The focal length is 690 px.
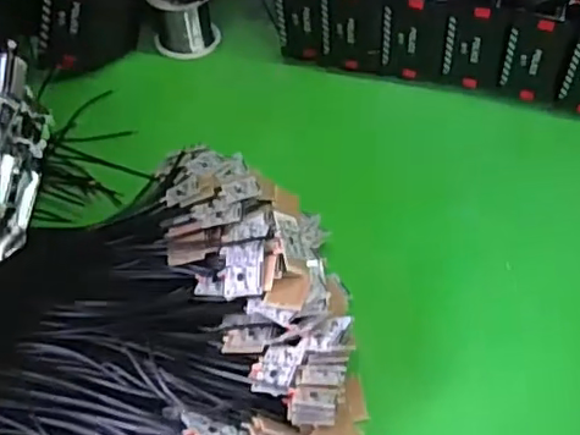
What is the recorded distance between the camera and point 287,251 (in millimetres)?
460

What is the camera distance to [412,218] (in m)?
0.570

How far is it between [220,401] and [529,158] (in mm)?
378

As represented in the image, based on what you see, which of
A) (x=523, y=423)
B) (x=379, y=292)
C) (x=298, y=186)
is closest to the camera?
(x=523, y=423)

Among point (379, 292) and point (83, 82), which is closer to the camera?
point (379, 292)

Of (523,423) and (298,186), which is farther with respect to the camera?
(298,186)

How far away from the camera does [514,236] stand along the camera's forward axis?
1.817ft

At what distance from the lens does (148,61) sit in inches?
27.04

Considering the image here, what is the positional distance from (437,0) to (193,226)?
0.916 ft

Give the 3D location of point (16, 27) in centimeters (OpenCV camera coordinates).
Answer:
(-23.6, -16.7, 63.9)

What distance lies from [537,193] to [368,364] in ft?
0.829

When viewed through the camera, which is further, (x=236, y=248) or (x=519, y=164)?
(x=519, y=164)

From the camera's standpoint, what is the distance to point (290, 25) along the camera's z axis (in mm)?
634

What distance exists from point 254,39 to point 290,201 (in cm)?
25.7

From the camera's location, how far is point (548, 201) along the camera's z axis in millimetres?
593

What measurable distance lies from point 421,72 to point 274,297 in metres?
0.291

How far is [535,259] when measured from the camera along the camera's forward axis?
530mm

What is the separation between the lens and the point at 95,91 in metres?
0.658

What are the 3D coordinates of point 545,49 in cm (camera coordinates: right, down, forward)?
(21.8, -14.4, 56.0)

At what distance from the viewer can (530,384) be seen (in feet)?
1.483

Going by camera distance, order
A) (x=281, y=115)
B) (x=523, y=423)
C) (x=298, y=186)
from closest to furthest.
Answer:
(x=523, y=423), (x=298, y=186), (x=281, y=115)

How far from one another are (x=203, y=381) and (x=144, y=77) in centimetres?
33.8

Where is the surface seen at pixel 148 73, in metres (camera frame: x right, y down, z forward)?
(-0.132, -0.137, 0.674)
